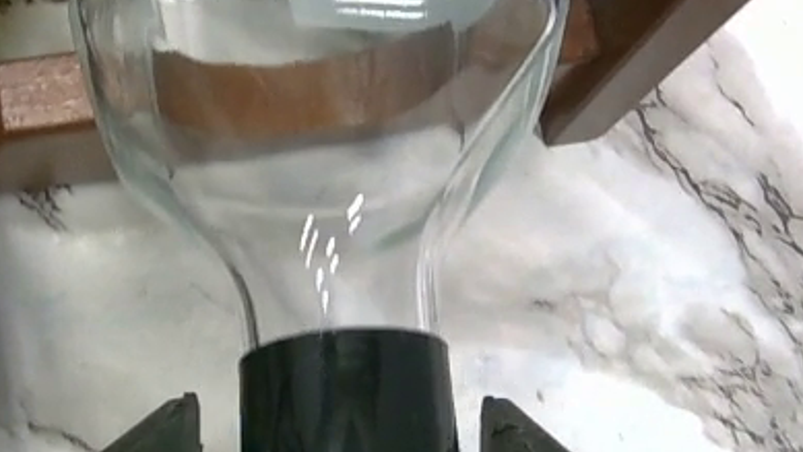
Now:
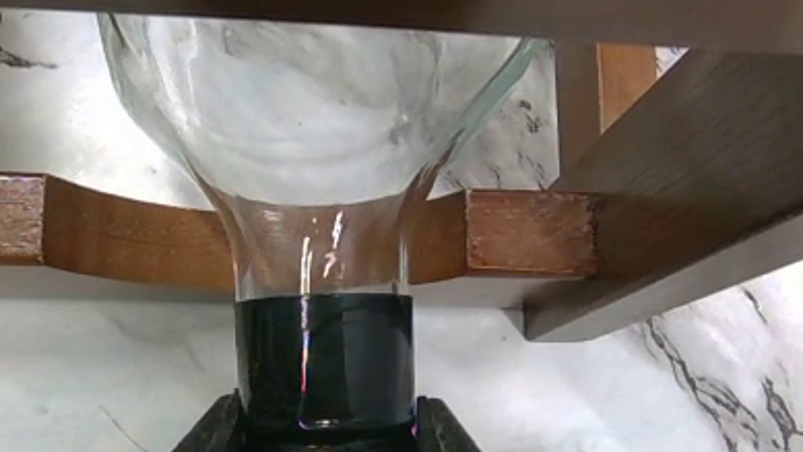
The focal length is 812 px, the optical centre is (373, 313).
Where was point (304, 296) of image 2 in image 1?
moved
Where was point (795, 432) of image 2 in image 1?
[792, 216]
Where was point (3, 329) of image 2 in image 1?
[96, 231]
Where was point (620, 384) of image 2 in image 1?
[633, 198]
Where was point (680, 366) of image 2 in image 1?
[683, 174]
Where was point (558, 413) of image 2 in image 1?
[583, 230]
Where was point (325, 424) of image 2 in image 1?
moved
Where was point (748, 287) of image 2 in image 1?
[733, 97]
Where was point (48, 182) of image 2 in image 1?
hidden
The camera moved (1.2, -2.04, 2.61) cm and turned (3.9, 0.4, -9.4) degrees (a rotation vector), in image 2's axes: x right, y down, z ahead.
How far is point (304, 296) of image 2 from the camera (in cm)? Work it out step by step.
Match in image 1: it moved, so can't triangulate
Estimated depth ~ 12.7 cm
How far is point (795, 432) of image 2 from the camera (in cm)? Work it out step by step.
Match in image 1: (792, 216)
Lens distortion: small
Corrected for the turn = (792, 216) rotated by (-3.9, -0.4, 9.4) degrees = (789, 340)
Disparity in y = 340 - 432 = -92 px
Pixels from centre = 340 - 313 = 27 px
Depth = (focal length * move down - pixels from centre * move ahead) / disparity = (812 * (-2.04) - 27 * 2.61) / (-92) = (-1656.48 - 70.47) / (-92) = -1726.95 / (-92) = 18.8 cm
